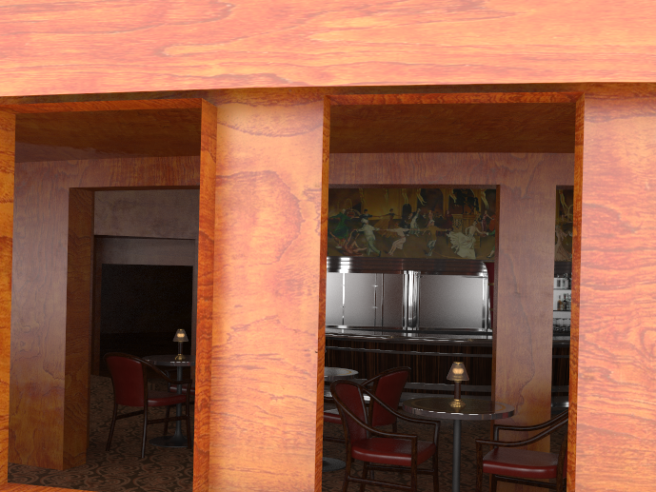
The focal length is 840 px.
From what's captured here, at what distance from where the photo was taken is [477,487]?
15.2 feet

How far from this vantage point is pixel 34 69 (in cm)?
301

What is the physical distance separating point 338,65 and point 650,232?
3.87 feet

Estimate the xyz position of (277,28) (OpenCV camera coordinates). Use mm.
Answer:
(-168, -721, 2822)

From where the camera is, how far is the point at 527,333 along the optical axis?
17.4ft

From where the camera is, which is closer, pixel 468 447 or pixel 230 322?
pixel 230 322

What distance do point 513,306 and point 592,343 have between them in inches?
97.1

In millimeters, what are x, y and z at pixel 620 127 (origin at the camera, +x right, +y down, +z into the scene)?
(977, -394, 2879)

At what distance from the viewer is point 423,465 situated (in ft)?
21.4

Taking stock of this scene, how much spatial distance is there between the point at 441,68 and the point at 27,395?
4.60m

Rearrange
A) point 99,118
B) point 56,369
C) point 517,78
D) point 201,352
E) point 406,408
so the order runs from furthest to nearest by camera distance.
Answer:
point 56,369 → point 406,408 → point 99,118 → point 201,352 → point 517,78

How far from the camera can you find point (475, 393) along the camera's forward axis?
39.1 ft

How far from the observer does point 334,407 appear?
39.1ft

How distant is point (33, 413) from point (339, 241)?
9060 millimetres

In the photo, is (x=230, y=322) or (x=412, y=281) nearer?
(x=230, y=322)

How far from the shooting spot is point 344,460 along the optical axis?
663 cm

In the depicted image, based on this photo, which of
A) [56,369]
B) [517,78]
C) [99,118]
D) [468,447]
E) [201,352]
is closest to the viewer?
[517,78]

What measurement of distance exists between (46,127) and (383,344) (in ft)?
26.4

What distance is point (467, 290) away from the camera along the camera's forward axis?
15068 millimetres

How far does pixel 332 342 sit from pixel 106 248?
4.74 metres

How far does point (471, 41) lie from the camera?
273cm

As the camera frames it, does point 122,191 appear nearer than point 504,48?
No

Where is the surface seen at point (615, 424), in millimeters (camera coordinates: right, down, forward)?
(962, 600, 2841)
